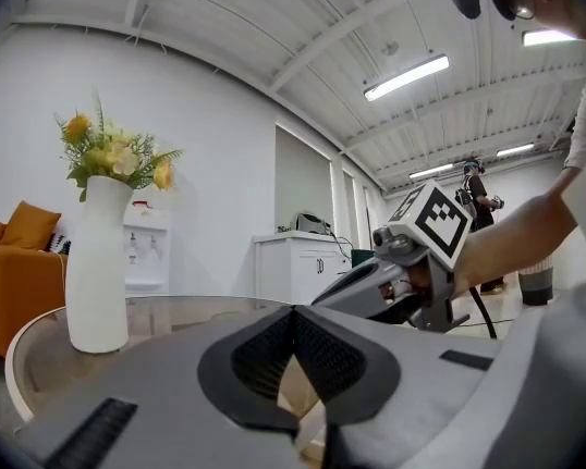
### Distance from camera to the point at (x=326, y=329): does it exceed 0.4 ft? Return a boolean.
false

### Depth-wise, which is further back, the point at (x=230, y=204) or the point at (x=331, y=331)?
the point at (x=230, y=204)

### What's the length of the vector from the point at (x=326, y=329) to the point at (x=230, y=204)? I need it in feet.
about 5.0 ft

### Which has the larger distance to the camera, the point at (x=369, y=291) or the point at (x=314, y=274)?
the point at (x=314, y=274)

### Is it the case that the point at (x=229, y=251) lies farther from the camera than the point at (x=337, y=149)? Return a boolean.
false

